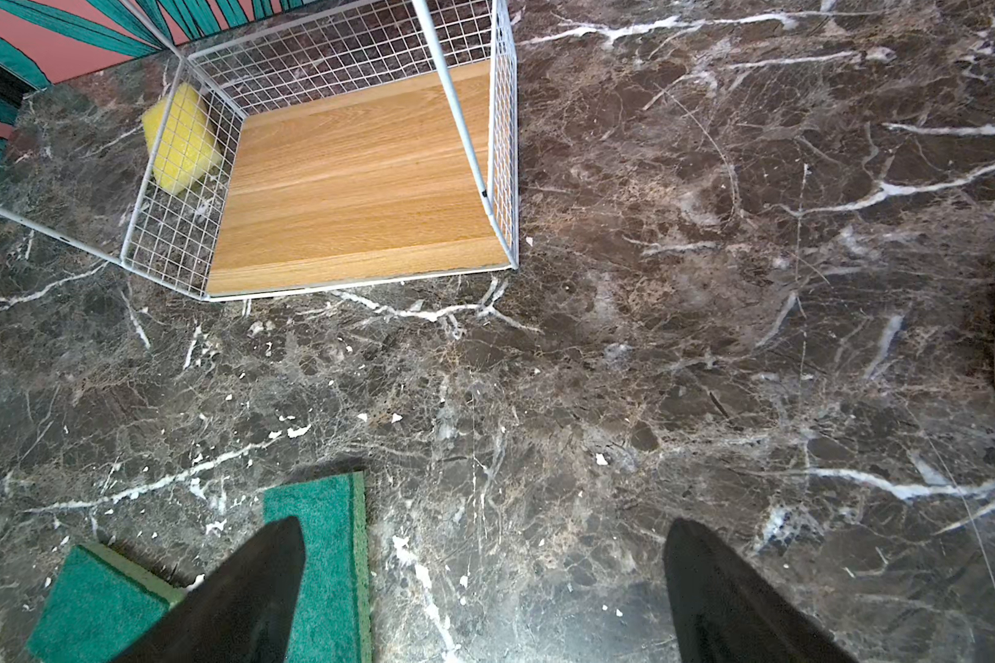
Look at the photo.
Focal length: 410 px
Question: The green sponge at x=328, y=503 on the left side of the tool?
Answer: Yes

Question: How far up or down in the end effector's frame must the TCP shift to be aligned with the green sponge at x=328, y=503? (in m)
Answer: Down: 0.156 metres

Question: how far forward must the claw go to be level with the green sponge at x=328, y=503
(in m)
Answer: 0.137 metres

